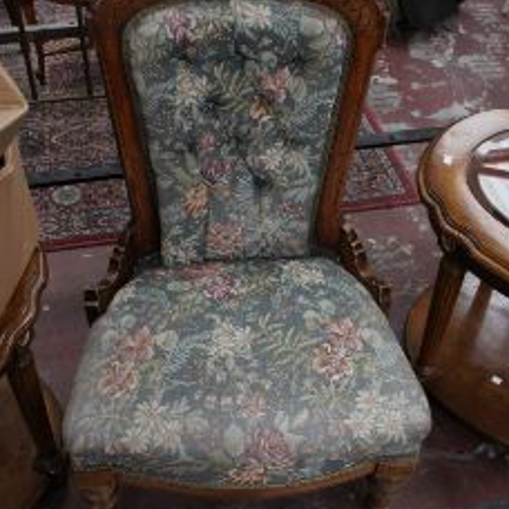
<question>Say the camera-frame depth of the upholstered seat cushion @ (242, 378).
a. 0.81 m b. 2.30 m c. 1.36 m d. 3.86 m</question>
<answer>c</answer>
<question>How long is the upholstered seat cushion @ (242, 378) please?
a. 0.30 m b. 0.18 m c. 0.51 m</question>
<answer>c</answer>
